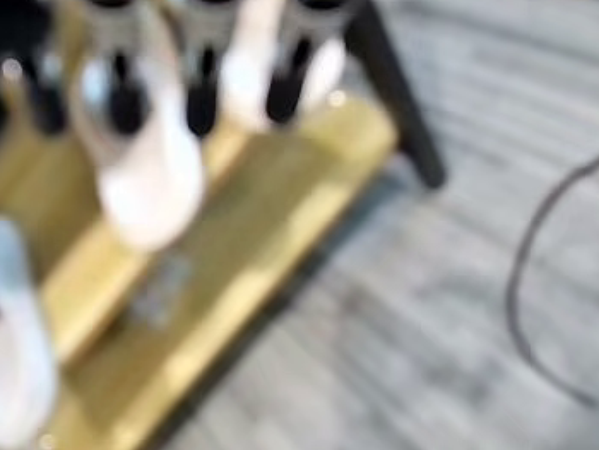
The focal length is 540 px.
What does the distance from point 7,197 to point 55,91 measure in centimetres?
36.2

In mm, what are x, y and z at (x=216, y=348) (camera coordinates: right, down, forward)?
(-93, 139, 602)

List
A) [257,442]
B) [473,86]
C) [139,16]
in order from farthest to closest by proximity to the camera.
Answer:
[473,86], [257,442], [139,16]

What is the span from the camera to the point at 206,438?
0.707 meters

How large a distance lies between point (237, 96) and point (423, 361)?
0.387 meters

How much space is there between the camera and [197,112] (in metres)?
0.148

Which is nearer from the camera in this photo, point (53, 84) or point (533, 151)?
point (53, 84)

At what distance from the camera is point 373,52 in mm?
500

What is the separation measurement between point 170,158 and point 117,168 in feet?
0.165

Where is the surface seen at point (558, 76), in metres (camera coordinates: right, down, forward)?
(0.295, -0.176, 0.721)

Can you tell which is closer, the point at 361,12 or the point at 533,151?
the point at 361,12

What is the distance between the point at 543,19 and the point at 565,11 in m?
0.024

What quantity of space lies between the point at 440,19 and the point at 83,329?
0.656m

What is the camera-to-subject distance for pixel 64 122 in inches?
6.00

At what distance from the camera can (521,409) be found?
600 millimetres

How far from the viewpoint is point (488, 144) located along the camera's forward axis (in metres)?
0.720

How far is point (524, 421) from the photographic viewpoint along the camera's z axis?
0.594 metres

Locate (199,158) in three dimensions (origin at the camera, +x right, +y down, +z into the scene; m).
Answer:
(-0.077, -0.052, 0.415)

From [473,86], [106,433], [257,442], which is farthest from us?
[473,86]

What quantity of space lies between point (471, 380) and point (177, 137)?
1.354 ft

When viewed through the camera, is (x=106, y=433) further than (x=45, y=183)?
Yes

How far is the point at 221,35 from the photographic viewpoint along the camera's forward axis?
0.425ft

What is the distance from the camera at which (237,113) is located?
1.388 feet
